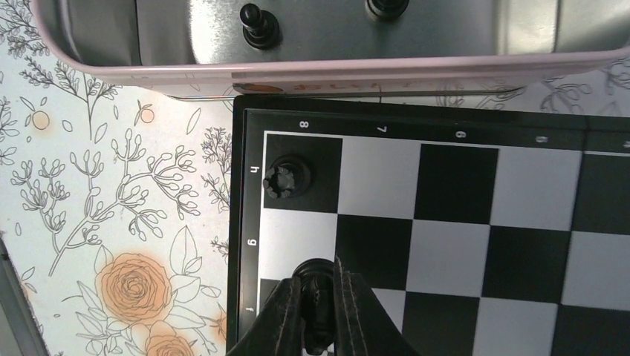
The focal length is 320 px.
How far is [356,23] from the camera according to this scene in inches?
5.39

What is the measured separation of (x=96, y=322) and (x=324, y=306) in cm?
16.0

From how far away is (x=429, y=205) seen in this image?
0.13 meters

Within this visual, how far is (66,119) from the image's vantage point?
0.15m

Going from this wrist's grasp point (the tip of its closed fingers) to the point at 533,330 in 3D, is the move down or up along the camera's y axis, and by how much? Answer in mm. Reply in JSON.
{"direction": "down", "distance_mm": 30}

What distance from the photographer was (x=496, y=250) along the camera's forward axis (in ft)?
0.43

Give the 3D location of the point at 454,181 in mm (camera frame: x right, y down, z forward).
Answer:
(56, 0, 130)

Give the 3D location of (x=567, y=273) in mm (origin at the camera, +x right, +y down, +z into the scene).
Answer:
(104, 39, 131)

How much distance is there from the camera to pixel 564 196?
5.04 inches

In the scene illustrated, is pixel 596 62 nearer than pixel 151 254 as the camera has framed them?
Yes

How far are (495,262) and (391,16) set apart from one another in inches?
4.41

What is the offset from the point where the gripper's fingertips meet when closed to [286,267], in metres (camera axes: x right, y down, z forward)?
(-0.015, 0.004, 0.044)

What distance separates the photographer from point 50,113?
15.6cm

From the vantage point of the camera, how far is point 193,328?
16.4 cm

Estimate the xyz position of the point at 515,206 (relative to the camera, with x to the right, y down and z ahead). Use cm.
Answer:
(8.2, 1.1, 13.0)

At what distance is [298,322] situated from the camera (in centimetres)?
6.4

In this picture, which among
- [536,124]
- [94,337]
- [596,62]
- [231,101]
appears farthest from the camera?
[94,337]

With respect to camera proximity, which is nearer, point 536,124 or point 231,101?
point 536,124

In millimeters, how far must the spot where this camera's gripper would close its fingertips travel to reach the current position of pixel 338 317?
31

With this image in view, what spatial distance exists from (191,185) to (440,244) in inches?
4.65

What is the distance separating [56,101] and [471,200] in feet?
0.65

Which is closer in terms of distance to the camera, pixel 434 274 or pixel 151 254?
pixel 434 274

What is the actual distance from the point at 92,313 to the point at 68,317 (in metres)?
0.01

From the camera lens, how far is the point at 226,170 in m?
0.15

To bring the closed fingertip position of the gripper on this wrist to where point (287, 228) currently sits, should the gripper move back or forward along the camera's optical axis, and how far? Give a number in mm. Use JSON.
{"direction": "forward", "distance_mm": 42}

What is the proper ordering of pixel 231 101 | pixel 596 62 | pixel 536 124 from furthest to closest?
pixel 231 101, pixel 536 124, pixel 596 62

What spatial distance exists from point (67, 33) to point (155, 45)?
0.04 meters
